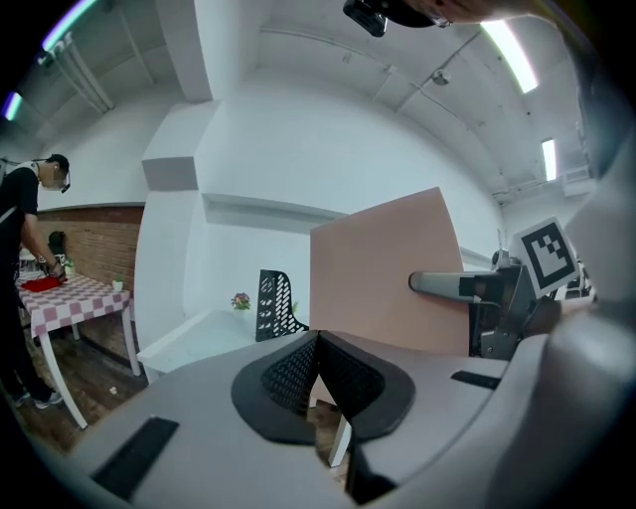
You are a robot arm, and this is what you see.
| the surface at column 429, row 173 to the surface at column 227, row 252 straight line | 2106 millimetres |
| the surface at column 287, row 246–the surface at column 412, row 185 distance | 1282 millimetres |
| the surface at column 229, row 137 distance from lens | 807 millimetres |
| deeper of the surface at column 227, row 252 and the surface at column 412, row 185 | The surface at column 412, row 185 |
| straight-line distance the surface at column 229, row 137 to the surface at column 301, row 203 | 734 millimetres |
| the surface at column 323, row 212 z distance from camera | 1010 millimetres |
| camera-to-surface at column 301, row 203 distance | 916 millimetres |
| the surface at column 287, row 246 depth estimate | 1032 millimetres |
